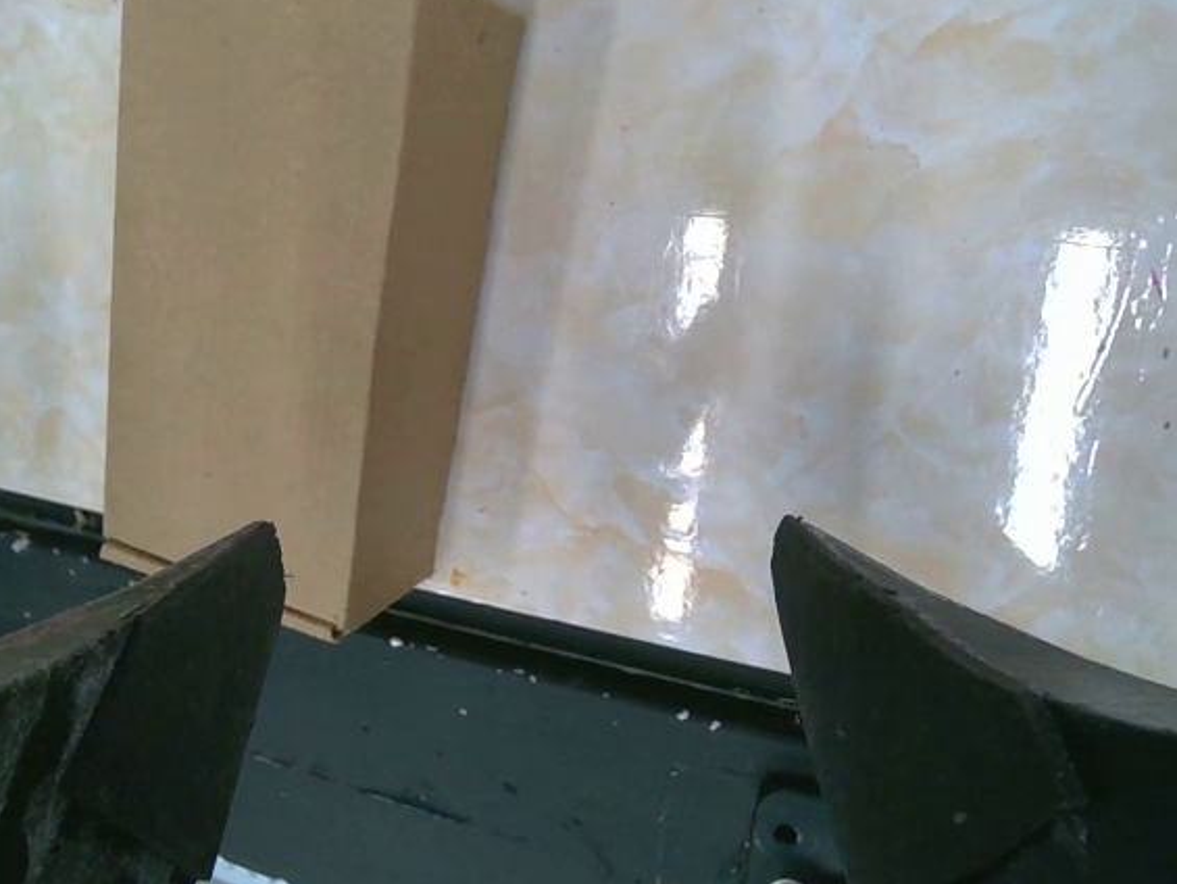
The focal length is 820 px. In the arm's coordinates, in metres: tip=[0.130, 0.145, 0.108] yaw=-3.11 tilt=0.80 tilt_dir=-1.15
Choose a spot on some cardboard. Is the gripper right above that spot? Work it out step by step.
Cardboard: at (315, 84)
Spot straight below the gripper: (659, 445)
Gap right in the picture ≈ -0.076 m
Gap up in the picture ≈ 0.095 m
Picture right, in the arm's axes = (cos(yaw), sin(yaw)) = (cos(-3.11), sin(-3.11)) = (-1.000, -0.032)
Picture up, in the arm's axes = (-sin(yaw), cos(yaw)) = (0.032, -1.000)
Move = gap right × picture right + gap up × picture up = -0.076 × (-1.000, -0.032) + 0.095 × (0.032, -1.000) = (0.079, -0.093) m
Goal = tip + move = (0.130, 0.145) + (0.079, -0.093) = (0.209, 0.052) m
Length of the move = √(0.079² + (-0.093)²) = 0.122 m
Lined up (within 0.02 m)? 0.122 ≥ 0.02, so no
